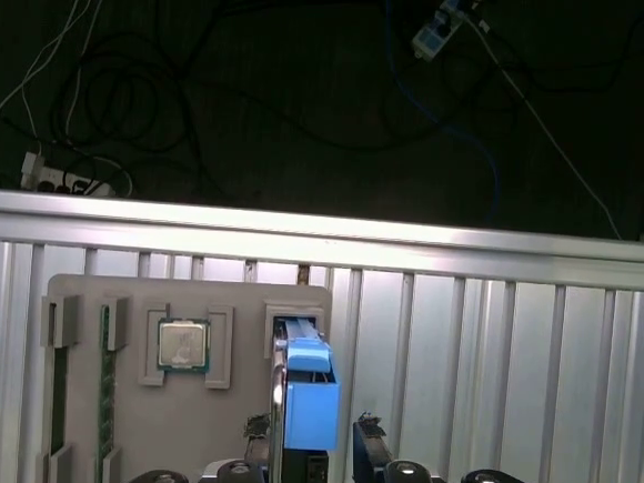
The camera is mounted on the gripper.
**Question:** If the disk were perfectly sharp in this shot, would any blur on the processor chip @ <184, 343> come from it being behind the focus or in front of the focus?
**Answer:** Behind the focus.

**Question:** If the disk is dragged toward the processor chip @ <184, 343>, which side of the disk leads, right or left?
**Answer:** Left.

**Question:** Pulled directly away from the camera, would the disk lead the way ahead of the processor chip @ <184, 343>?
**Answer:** No.

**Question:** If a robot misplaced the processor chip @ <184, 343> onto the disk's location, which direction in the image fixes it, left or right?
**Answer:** Left.

